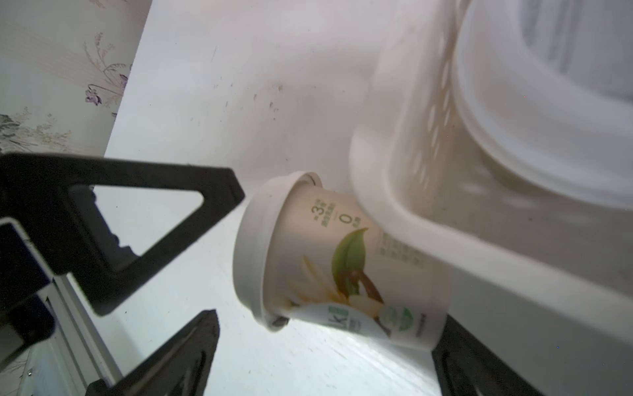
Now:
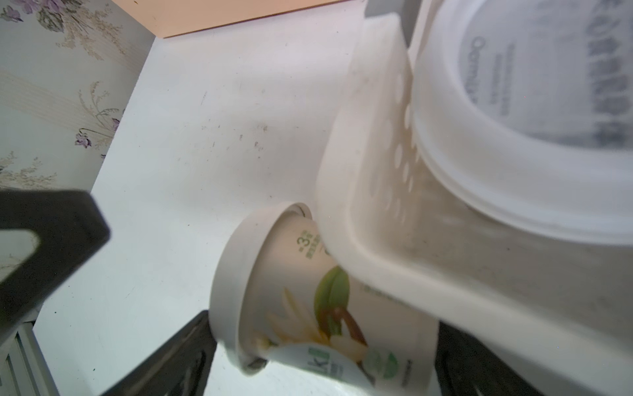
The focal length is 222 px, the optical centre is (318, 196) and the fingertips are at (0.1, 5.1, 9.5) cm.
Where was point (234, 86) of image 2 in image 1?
[247, 40]
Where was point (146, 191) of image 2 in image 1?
[161, 152]
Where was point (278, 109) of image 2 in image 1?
[294, 67]
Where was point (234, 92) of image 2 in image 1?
[247, 47]
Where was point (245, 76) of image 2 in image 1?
[259, 28]
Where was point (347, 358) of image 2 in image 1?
[364, 314]
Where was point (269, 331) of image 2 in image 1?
[290, 293]
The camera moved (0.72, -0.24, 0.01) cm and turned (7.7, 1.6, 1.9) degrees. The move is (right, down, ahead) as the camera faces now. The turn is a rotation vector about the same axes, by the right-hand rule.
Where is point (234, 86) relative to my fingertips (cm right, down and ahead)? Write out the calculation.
Match in image 1: (247, 40)
Lens distortion: small
Without the rotation = (247, 40) rotated by (-7.7, -1.6, -1.9) degrees = (242, 82)
Shift in x = 242 − 234 = 8 px, too small to triangulate
Estimated depth ≈ 22.4 cm
Right of the camera ≈ -8.5 cm
Down from the camera ≈ -10.3 cm
Offset = (right, down, depth) − fingertips = (-8.5, -10.3, 22.4) − (0.1, 5.1, 9.5) = (-8.6, -15.4, 12.9) cm
Would closing now pinch that exact spot? no
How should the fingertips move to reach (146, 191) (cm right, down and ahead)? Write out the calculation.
Match in image 1: (161, 152)
Lens distortion: small
Without the rotation = (161, 152) rotated by (-7.7, -1.6, -1.9) degrees = (153, 187)
Shift in x = 153 − 146 = 7 px, too small to triangulate
Estimated depth ≈ 25.2 cm
Right of the camera = (x − centre x) × depth / focal length = (146 − 318) × 25.2 / 222 = -19.5 cm
Down from the camera = (y − centre y) × depth / focal length = (191 − 196) × 25.2 / 222 = -0.6 cm
Offset = (right, down, depth) − fingertips = (-19.5, -0.6, 25.2) − (0.1, 5.1, 9.5) = (-19.6, -5.7, 15.7) cm
Would closing now pinch that exact spot? no
